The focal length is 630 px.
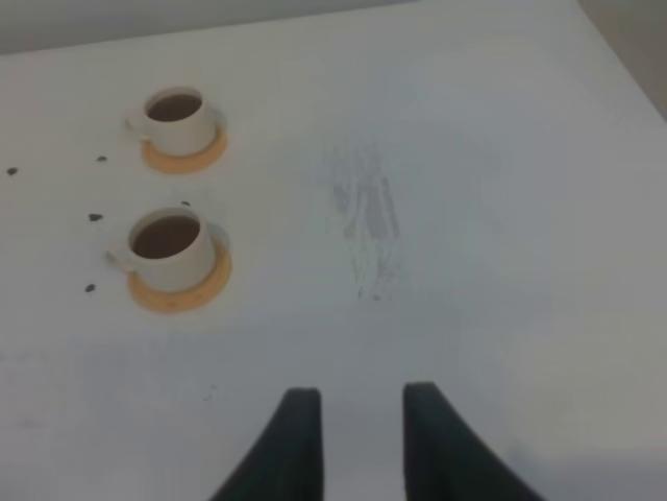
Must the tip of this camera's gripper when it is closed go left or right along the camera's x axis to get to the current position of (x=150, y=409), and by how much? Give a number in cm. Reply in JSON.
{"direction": "left", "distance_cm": 11.2}

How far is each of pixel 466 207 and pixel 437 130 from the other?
9.1 centimetres

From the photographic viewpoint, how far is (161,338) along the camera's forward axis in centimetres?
40.8

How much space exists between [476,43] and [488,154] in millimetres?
163

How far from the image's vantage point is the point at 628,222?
0.439 meters

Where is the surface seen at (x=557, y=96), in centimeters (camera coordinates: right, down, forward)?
(19.2, -13.5, 54.0)

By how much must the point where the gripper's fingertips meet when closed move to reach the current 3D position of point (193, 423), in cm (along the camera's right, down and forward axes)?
(-8.5, 6.7, 24.7)

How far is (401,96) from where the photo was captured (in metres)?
0.558

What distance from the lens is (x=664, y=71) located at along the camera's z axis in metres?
0.547

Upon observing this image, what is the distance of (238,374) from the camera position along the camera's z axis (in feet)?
1.266

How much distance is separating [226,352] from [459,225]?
0.610ft

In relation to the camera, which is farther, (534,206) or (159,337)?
(534,206)

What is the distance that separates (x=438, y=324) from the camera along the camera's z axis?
15.64 inches

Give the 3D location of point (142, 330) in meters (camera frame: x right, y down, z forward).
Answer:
(-0.124, 0.049, 0.414)

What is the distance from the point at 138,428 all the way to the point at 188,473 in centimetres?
4.2

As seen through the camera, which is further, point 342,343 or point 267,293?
point 267,293

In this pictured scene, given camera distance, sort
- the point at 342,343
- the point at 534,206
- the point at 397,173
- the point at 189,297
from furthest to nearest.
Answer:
1. the point at 397,173
2. the point at 534,206
3. the point at 189,297
4. the point at 342,343

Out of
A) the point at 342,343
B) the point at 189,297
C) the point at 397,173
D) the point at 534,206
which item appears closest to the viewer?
the point at 342,343

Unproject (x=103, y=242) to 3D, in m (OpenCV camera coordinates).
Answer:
(-0.169, -0.009, 0.470)

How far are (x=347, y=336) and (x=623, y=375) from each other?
0.530ft

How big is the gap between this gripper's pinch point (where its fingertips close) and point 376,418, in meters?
0.248

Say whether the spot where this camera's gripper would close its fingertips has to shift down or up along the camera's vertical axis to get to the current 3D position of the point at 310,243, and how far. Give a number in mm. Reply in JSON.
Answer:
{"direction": "up", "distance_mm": 39}

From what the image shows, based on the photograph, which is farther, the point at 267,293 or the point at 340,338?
the point at 267,293

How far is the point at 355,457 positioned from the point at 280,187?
0.747 ft

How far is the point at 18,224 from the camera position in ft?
1.605

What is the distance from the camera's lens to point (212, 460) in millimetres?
351

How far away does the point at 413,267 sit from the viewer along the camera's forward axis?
430 millimetres
